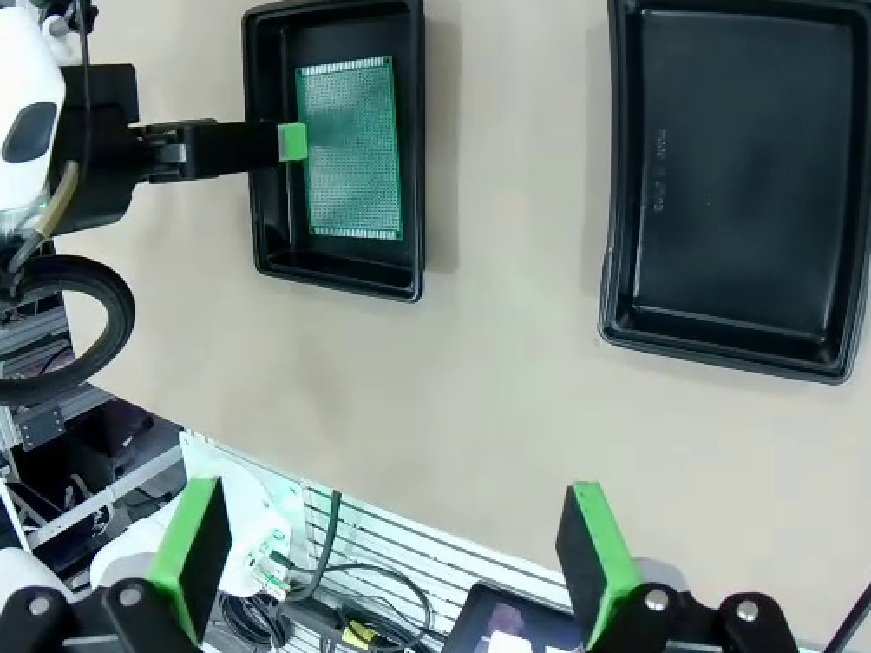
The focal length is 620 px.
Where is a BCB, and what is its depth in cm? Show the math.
Position in the image: (351, 150)
Endpoints: (342, 61), (358, 237)
Apparent span = sqrt((358 - 342)**2 + (237 - 61)**2) = 177 px
Actual span ~ 12.1 cm
Distance = focal length * actual span / apparent span = 620 * 12.1 / 177 = 42.4 cm
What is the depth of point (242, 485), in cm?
79.6
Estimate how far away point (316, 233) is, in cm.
44.4
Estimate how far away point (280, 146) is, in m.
0.365
